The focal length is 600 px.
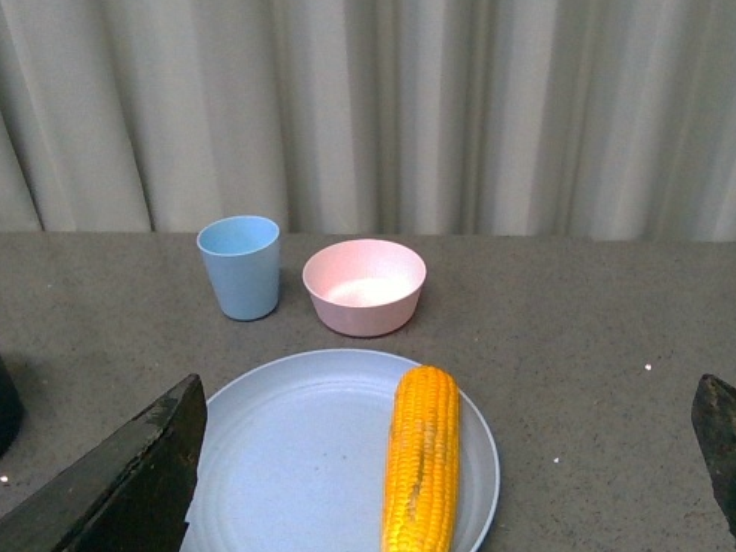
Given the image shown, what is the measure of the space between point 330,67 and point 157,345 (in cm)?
34.0

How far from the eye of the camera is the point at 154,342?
574mm

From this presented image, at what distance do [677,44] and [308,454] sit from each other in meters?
0.548

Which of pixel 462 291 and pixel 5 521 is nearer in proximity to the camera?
pixel 5 521

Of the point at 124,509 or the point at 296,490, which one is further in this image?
the point at 296,490

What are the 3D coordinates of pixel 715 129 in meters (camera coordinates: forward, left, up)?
(0.668, -0.405, 0.171)

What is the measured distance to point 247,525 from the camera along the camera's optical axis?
0.394 m

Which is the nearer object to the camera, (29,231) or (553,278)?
(553,278)

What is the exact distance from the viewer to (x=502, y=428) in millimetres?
464

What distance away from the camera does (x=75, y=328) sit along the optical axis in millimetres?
598

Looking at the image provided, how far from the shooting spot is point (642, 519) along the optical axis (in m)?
0.392

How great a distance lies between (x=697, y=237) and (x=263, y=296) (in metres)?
0.541

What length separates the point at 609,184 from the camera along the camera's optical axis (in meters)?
0.699

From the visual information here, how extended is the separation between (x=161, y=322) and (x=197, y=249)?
0.486ft

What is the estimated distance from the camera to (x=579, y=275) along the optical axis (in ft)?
2.169

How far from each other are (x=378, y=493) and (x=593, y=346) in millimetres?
256

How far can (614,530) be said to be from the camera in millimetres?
386

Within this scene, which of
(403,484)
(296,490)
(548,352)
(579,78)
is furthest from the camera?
(579,78)

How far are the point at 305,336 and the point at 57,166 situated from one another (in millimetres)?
383

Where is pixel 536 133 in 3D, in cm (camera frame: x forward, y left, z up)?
(66.3, -19.2, 16.2)

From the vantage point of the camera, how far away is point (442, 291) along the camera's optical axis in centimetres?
63.9

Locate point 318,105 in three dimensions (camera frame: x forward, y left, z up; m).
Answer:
(0.670, 0.055, 0.194)

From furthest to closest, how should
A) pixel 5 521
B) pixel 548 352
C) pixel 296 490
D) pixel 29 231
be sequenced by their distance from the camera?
pixel 29 231 > pixel 548 352 > pixel 296 490 > pixel 5 521
